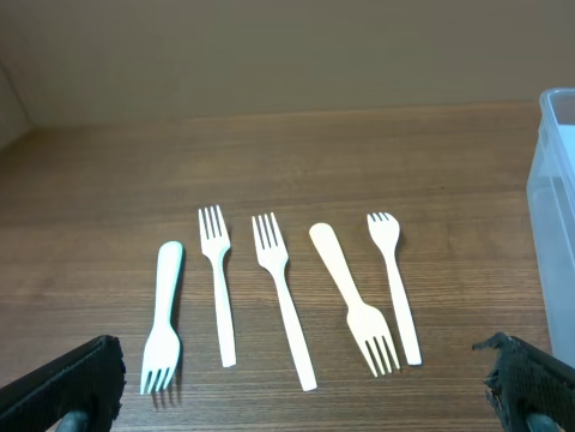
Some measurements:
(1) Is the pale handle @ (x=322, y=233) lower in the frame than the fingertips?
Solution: nope
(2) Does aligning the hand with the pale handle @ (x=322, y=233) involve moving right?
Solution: yep
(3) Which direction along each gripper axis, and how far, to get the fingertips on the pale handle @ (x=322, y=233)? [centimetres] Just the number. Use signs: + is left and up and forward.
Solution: (-1.1, -10.5, 25.5)
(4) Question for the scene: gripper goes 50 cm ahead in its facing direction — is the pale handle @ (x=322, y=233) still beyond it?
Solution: nope
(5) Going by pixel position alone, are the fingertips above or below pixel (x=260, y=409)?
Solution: above
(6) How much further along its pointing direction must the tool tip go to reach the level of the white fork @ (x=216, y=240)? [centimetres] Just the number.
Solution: 25.6
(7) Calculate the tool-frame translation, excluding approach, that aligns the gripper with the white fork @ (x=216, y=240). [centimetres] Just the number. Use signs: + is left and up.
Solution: (9.2, -11.3)
